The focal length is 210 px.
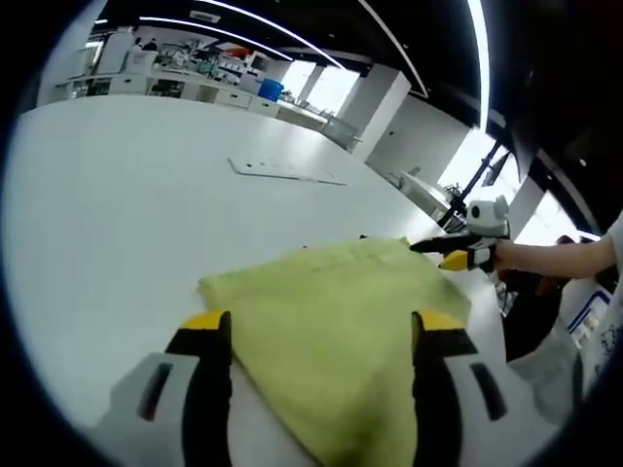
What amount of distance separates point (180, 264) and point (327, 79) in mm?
6933

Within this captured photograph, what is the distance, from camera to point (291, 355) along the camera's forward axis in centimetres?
11.9

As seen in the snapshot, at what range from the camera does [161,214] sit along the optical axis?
15.7 centimetres

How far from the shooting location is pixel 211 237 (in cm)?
17.3

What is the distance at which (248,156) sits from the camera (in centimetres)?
36.2

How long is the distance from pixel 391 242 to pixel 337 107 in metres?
5.92

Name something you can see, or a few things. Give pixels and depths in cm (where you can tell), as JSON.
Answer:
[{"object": "white table", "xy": [117, 214]}, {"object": "yellow-green garment", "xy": [331, 292], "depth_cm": 18.8}, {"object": "thin flat strip", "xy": [263, 175], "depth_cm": 32.6}]

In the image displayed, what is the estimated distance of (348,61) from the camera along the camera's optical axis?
14.853 ft

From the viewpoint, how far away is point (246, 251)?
18.4 centimetres

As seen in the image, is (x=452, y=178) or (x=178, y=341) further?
(x=452, y=178)

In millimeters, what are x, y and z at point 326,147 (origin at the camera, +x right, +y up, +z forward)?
(28, 335, 812)

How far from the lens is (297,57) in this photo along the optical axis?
5642 mm

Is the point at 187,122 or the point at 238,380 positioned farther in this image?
the point at 187,122

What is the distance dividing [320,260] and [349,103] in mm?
4973

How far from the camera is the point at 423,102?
13.522 ft

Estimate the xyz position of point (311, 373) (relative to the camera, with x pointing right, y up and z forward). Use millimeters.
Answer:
(-6, -98, 113)

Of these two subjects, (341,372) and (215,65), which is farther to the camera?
(215,65)

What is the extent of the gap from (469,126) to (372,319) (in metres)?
5.49
